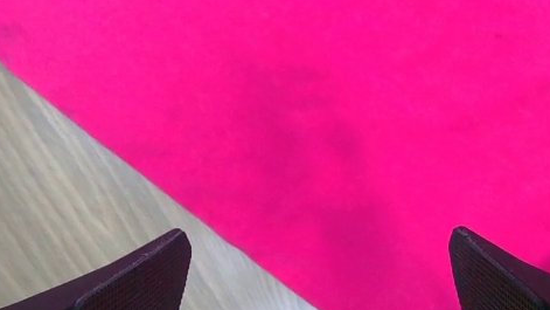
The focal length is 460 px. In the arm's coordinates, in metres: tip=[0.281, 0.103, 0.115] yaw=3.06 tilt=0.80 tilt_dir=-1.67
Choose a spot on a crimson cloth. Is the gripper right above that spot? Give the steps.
Crimson cloth: pixel (350, 76)
Where the gripper would land: (320, 201)
Offset right in the picture ≈ 0.017 m
Offset up in the picture ≈ 0.067 m
Picture right, in the arm's axes = (cos(yaw), sin(yaw)) = (cos(3.06), sin(3.06)) = (-0.997, 0.082)
Picture up, in the arm's axes = (-sin(yaw), cos(yaw)) = (-0.082, -0.997)
Move = offset right × picture right + offset up × picture up = 0.017 × (-0.997, 0.082) + 0.067 × (-0.082, -0.997) = (-0.022, -0.065) m
Goal = tip + move = (0.281, 0.103) + (-0.022, -0.065) = (0.259, 0.038) m
Length of the move = √((-0.022)² + (-0.065)²) = 0.069 m
Lined up (within 0.02 m)? 0.069 ≥ 0.02, so no
